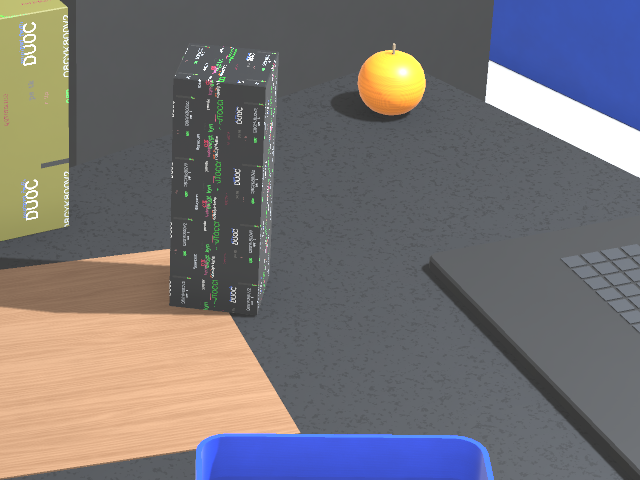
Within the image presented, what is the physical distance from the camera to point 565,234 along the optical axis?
1.972 metres

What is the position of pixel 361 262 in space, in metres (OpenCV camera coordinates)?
(0.034, 0.019, 1.938)

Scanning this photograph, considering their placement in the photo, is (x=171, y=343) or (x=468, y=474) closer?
(x=468, y=474)

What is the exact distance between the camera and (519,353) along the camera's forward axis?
5.925 feet

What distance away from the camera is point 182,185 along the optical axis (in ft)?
5.923

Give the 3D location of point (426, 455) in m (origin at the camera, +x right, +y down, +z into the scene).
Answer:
(0.075, 0.151, 1.654)

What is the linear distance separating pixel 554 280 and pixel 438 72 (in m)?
1.703

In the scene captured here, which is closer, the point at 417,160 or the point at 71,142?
the point at 417,160

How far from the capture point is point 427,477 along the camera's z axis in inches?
65.46

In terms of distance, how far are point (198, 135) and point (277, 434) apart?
0.265 meters

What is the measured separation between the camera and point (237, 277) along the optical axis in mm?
1838

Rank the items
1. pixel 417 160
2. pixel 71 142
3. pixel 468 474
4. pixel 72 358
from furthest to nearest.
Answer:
pixel 71 142 → pixel 417 160 → pixel 72 358 → pixel 468 474

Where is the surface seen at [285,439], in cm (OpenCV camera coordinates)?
(-2.4, 13.9, 164.1)

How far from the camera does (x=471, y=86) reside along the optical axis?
143.60 inches

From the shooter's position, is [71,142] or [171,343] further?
[71,142]

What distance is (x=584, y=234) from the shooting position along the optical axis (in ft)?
6.475

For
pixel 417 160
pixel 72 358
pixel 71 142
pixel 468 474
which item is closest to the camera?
pixel 468 474

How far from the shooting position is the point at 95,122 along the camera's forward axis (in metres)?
3.141

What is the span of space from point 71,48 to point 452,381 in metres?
1.407

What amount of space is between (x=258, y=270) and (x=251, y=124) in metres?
0.125

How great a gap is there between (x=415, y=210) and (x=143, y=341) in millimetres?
321

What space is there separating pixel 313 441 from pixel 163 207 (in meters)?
0.421

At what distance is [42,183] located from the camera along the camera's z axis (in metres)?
1.935
